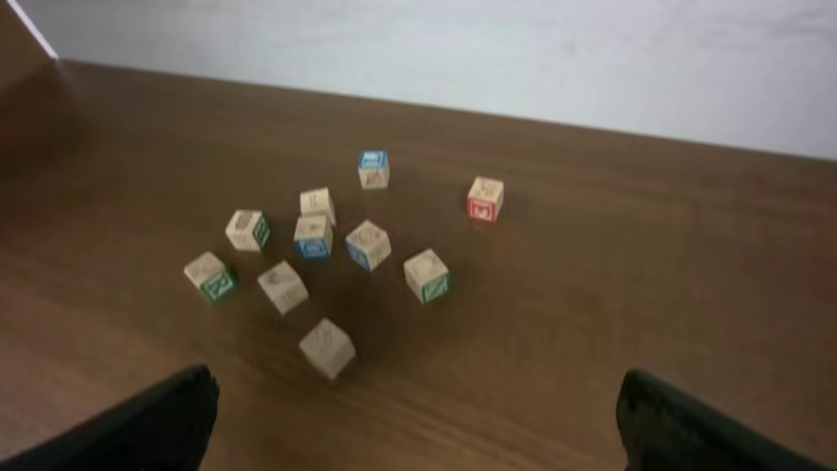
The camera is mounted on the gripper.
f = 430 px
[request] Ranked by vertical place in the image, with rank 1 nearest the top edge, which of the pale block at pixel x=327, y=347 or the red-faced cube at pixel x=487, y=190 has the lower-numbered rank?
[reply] the red-faced cube
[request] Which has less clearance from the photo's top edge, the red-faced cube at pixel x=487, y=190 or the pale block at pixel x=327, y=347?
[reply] the red-faced cube
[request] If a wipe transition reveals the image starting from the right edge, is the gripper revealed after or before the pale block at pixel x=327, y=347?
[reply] before
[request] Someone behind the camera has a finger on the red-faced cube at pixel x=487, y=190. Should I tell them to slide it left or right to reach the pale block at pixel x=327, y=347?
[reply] left
